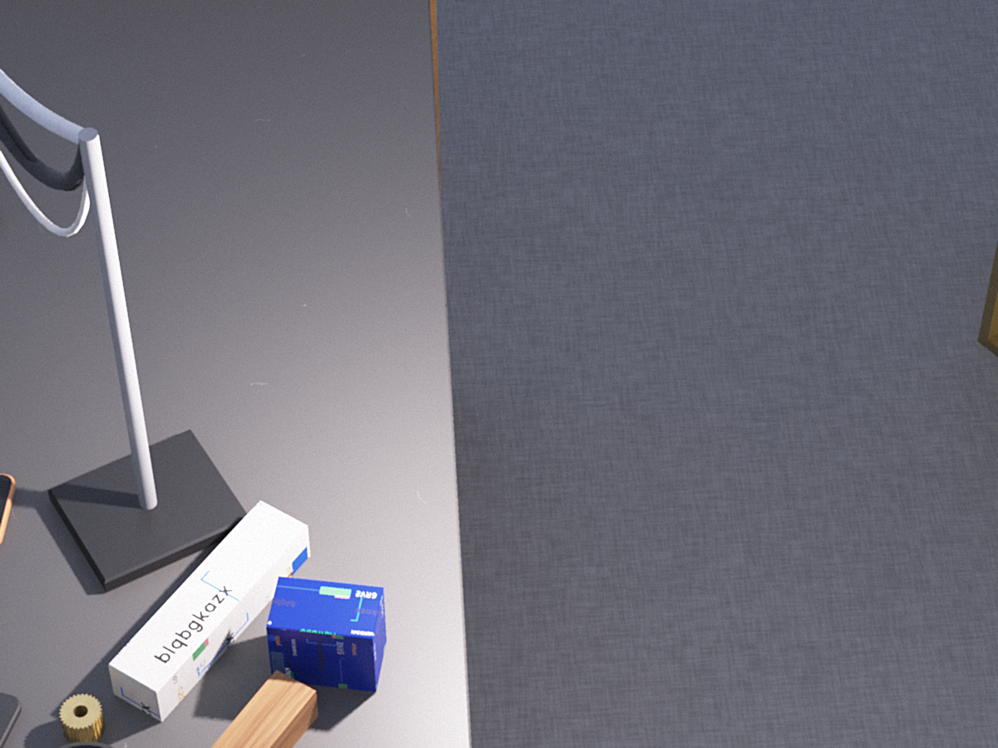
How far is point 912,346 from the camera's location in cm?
324.0

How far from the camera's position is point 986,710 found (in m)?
2.875

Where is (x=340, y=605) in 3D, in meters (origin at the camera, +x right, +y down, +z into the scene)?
(-0.117, 0.171, 1.908)

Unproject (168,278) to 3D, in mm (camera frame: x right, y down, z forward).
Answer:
(-286, -83, 2229)

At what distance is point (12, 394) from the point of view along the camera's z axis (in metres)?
2.140

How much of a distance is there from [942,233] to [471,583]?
83.9 cm

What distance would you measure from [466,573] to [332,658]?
109.3 cm

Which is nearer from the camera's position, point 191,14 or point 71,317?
point 71,317

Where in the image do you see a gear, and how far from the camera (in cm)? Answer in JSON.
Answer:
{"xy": [81, 719], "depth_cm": 189.7}

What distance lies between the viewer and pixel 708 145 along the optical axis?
3.488 m

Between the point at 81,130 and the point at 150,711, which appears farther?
the point at 150,711

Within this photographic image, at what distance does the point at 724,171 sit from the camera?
345.3 centimetres

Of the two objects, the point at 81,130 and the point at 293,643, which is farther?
the point at 293,643

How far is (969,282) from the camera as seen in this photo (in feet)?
10.878

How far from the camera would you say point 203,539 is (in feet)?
6.630

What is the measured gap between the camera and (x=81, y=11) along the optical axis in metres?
2.465

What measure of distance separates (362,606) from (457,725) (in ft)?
0.377

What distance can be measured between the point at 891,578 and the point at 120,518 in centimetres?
123.1
